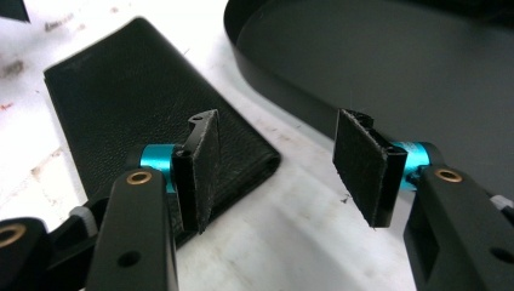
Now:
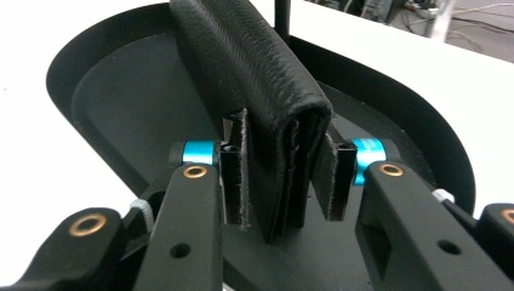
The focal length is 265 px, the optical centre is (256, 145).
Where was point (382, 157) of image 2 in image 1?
on the gripper
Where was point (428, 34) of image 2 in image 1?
out of view
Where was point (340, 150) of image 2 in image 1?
on the gripper
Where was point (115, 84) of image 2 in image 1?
[276, 45]
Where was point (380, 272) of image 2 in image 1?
on the gripper
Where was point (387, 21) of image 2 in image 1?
out of view
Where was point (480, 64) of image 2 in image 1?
out of view
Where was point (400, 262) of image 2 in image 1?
on the gripper
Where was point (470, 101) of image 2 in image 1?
out of view
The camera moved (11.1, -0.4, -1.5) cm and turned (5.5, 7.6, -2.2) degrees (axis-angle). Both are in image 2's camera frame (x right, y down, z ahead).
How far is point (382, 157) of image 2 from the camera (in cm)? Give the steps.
Match in image 1: it moves with the camera, so can't triangulate
Depth ≈ 8.5 cm
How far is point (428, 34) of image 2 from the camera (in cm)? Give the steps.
Match in image 1: out of view, so can't triangulate
Depth ≈ 135.3 cm
